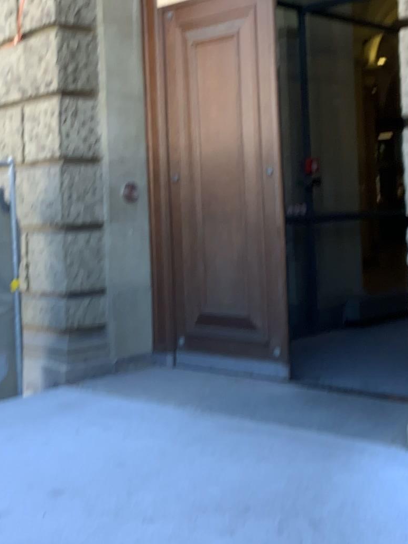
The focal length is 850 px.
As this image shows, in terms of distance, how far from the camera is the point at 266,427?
4940 mm

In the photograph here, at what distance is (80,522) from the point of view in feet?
12.5

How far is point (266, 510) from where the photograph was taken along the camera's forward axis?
12.4ft

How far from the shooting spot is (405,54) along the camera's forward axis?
4.27 m

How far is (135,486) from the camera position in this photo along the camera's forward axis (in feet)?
13.7
